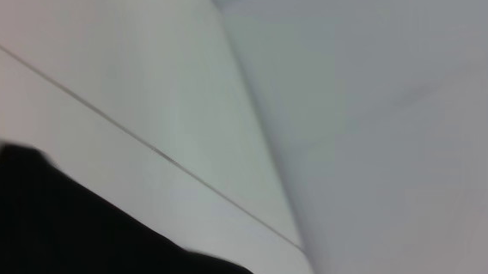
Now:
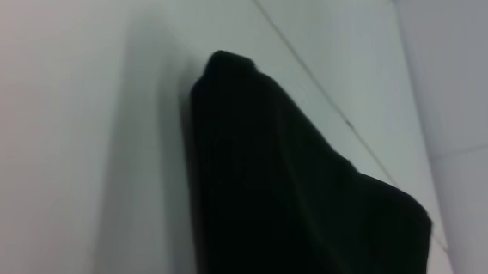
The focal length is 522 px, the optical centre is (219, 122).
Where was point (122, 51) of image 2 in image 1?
out of view
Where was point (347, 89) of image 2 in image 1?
[161, 119]
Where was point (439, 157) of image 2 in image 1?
[281, 157]
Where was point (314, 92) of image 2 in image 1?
[111, 135]
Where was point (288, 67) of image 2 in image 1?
[68, 117]
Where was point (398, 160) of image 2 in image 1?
[232, 174]
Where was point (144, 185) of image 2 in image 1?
out of view
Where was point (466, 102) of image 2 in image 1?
[298, 101]
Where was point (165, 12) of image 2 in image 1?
out of view
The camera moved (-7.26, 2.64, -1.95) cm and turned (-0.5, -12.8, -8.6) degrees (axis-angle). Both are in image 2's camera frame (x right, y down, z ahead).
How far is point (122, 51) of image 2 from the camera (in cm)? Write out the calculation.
Same point in image 1: out of view, so can't triangulate
Estimated depth ≈ 21.8 cm
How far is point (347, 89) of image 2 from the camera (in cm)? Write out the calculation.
Same point in image 1: (161, 119)
Lens distortion: small
With the camera's turn undone = (161, 119) rotated by (0.5, 12.8, 8.6) degrees = (279, 115)
Shift in x = 279 - 347 = -68 px
Pixels from centre = 279 - 219 = 60 px
Depth = (focal length * move right - pixels from centre * move ahead) / shift = (522 * (-7.26) - 60 * (-1.95)) / (-68) = (-3789.72 - (-117)) / (-68) = -3672.72 / (-68) = 54.0 cm
